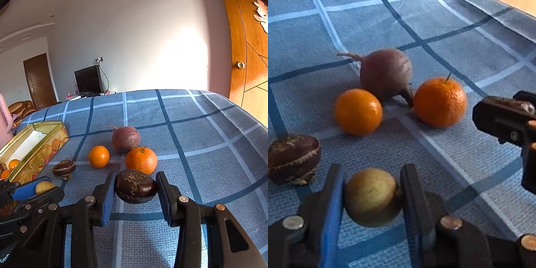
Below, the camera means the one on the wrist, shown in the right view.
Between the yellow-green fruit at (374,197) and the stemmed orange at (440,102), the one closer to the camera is the yellow-green fruit.
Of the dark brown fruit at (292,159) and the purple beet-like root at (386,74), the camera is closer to the dark brown fruit.
